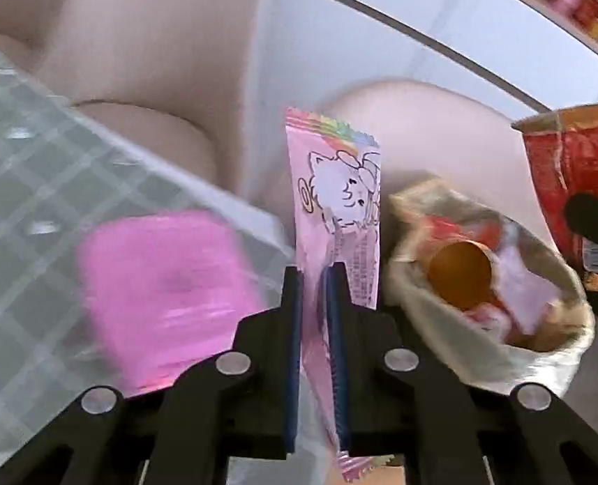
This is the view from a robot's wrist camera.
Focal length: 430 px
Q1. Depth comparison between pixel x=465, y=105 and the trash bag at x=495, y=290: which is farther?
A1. pixel x=465, y=105

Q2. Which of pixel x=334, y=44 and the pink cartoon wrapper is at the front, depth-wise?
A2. the pink cartoon wrapper

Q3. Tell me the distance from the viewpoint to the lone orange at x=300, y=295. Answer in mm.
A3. can't see any lone orange

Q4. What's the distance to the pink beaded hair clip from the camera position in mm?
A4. not in frame

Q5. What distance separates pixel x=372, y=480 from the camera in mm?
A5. 461 mm

